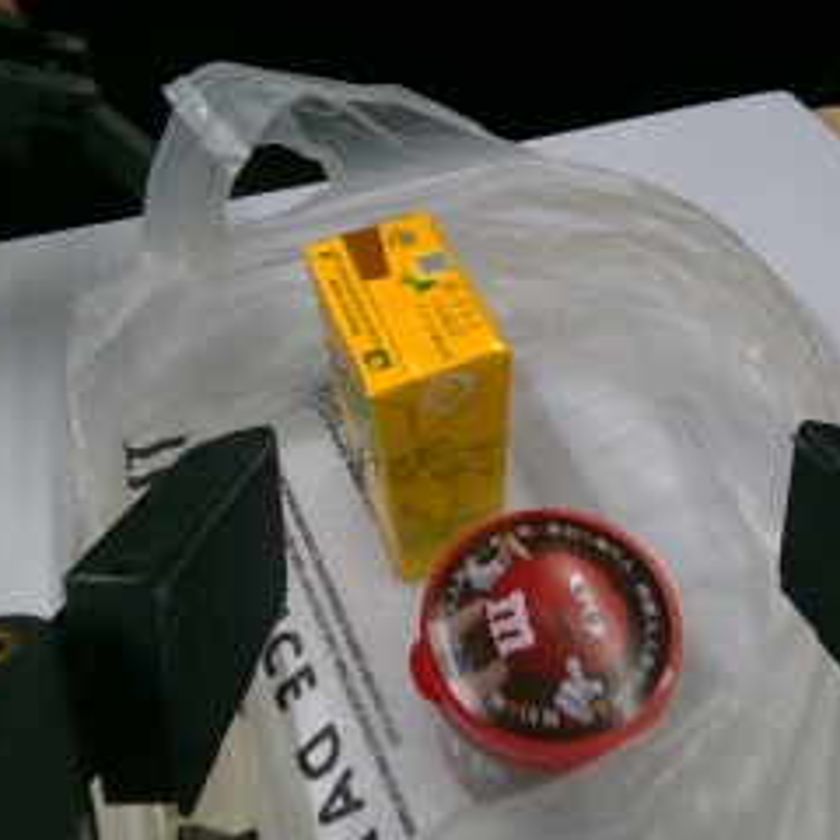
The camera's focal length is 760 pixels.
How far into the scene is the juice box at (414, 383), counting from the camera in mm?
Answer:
About 194mm.
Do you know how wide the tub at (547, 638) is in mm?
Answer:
About 62mm.
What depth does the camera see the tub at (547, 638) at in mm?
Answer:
About 181mm.
